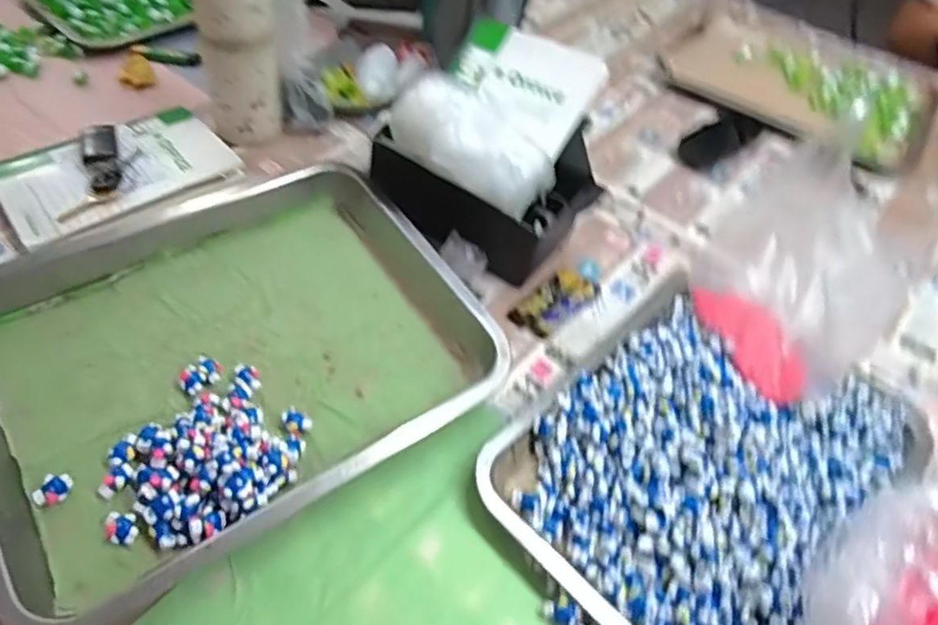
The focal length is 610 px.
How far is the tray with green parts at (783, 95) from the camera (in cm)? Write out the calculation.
Edges: (669, 48), (918, 154)
True size ≈ 35.8 cm
Apparent size = sqrt((918 - 669)^2 + (154 - 48)^2) = 271 px
Distance from the camera = focal length * true size / apparent size = 610 * 35.8 / 271 = 80.6 cm
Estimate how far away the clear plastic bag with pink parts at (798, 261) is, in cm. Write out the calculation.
Edges: (849, 122), (774, 403)
True size ≈ 22.4 cm
Apparent size = sqrt((849 - 774)^2 + (403 - 122)^2) = 291 px
Distance from the camera = focal length * true size / apparent size = 610 * 22.4 / 291 = 47.0 cm
